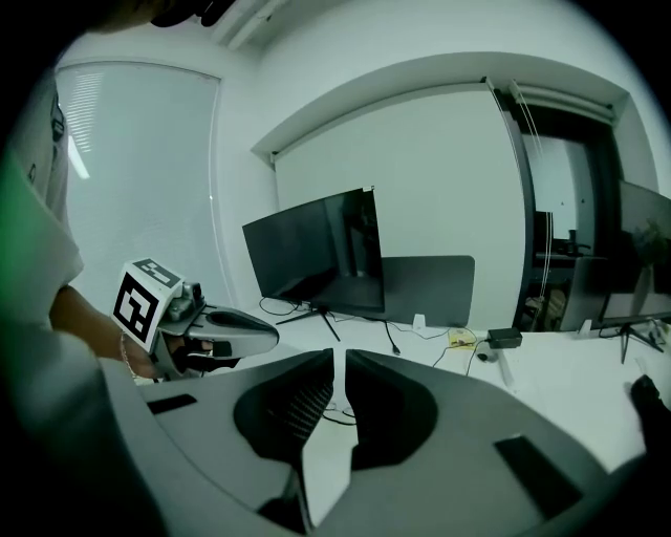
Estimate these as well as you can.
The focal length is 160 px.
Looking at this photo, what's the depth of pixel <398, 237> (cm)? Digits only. 70
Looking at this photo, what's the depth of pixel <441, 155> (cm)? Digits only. 51
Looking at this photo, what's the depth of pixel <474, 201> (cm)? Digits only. 50
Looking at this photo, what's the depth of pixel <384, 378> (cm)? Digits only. 7
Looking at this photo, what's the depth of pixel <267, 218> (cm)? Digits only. 60
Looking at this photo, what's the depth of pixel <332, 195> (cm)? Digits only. 44
